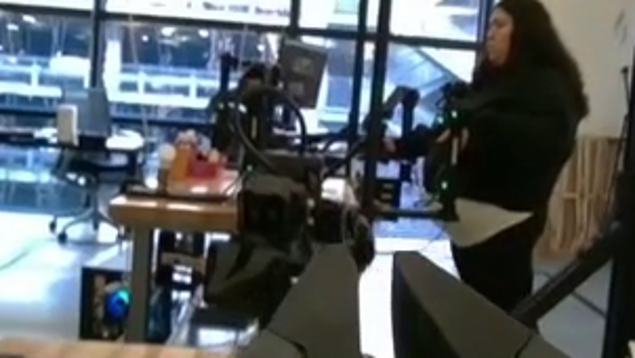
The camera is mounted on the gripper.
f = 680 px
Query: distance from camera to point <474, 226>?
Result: 2.10 meters
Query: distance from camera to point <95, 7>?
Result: 4.56 meters
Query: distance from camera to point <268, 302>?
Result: 0.57 meters
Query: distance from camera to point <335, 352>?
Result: 0.07 meters
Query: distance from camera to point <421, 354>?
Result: 0.08 meters
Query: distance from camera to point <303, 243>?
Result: 0.64 meters
